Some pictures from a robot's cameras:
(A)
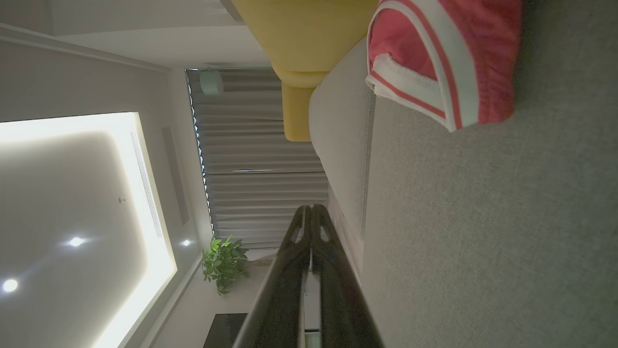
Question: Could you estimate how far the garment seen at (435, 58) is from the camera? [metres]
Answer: approx. 0.13 meters

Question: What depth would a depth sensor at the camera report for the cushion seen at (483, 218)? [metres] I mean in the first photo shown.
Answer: approx. 0.15 meters

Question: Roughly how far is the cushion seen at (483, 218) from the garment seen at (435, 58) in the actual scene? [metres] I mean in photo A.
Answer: approx. 0.10 meters

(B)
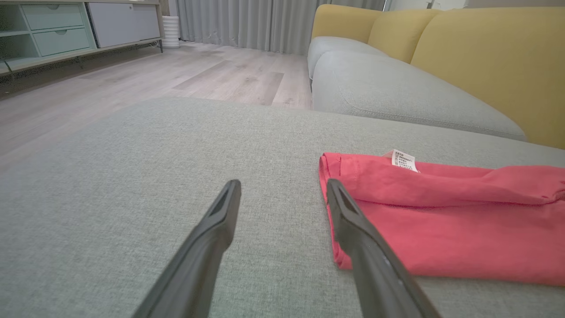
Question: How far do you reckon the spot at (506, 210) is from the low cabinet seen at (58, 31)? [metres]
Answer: approx. 2.25 meters

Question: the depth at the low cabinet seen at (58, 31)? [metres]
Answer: approx. 1.32 meters

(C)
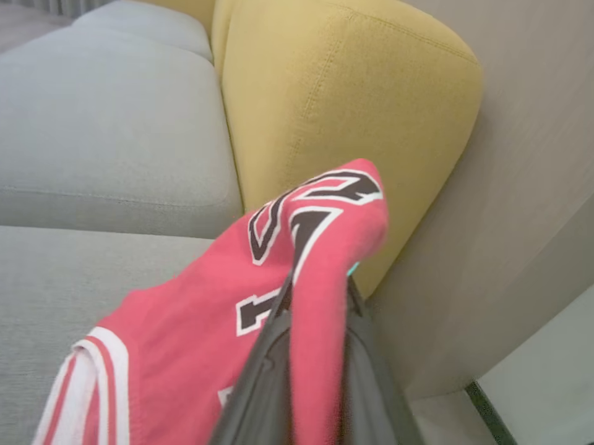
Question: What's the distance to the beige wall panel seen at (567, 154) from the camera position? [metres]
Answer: approx. 0.38 meters

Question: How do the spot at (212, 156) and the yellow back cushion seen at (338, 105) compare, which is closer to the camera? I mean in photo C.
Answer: the yellow back cushion seen at (338, 105)

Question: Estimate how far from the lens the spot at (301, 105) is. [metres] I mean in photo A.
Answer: approx. 2.66 meters

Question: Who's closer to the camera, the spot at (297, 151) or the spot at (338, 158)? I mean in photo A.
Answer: the spot at (338, 158)

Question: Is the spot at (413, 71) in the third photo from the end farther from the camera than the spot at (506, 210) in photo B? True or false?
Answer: false

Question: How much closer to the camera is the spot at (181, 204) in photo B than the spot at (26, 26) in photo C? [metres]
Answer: 2.06 meters

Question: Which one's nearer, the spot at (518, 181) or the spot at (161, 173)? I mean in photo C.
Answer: the spot at (518, 181)

